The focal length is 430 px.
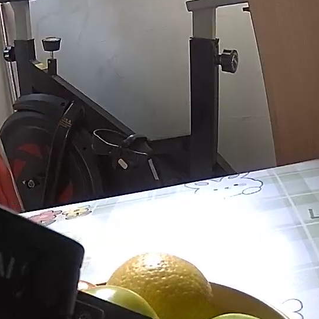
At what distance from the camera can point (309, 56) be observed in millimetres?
542

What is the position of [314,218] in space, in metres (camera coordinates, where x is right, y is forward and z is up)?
(0.122, 0.330, -0.043)

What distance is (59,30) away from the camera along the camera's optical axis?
148.2 cm

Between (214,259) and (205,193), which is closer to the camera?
(214,259)

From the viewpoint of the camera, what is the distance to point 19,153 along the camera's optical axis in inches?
52.93

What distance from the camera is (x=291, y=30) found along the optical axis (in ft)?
1.78

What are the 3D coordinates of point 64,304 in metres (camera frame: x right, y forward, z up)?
(-0.019, 0.082, -0.028)

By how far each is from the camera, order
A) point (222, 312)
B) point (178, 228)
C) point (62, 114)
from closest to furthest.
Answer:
point (222, 312)
point (178, 228)
point (62, 114)

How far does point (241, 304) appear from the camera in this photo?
0.21 m

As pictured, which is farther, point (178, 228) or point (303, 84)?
point (303, 84)

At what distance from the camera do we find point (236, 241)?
0.32 meters

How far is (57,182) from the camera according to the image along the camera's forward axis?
1.29 meters

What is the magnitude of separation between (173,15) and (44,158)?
23.00 inches

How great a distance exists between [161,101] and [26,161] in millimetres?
469

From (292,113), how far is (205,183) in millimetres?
201

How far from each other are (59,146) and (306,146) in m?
0.80

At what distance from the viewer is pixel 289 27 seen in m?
0.54

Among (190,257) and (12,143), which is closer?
(190,257)

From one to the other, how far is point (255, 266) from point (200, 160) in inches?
30.36

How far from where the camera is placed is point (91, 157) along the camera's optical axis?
4.022ft

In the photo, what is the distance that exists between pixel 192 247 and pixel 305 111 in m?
0.33

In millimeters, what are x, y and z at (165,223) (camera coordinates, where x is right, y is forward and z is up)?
(5, 384, -56)

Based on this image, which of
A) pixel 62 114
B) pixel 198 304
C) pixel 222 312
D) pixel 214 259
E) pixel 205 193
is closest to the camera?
pixel 198 304
